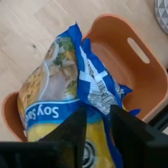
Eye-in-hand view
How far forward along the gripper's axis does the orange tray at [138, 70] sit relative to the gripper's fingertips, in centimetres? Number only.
14.2
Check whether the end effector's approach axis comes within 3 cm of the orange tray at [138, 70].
no
